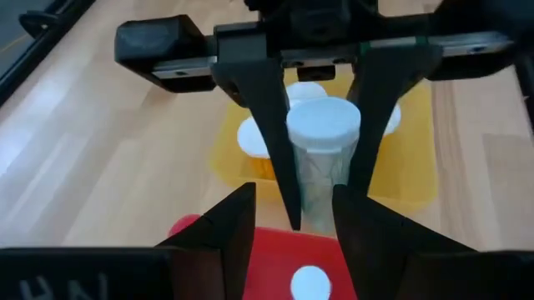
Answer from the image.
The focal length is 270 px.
**Distance from the jaw tips to the red bin near (267, 267) along the approach axis?**
5.7 cm.

**wrist camera: gripper needs up or down to point at the red bin near (267, 267)?**
Down.

**Along the approach direction, how far is the yellow bin near (417, 158) past the fingertips?**
14.3 cm.

**How far left or right of the fingertips is the red bin near (267, 267)?**
1.2 cm left.

**Tell me the sideways distance I'd have to cover to line up with the yellow bin near (417, 158).**
13.1 cm right.

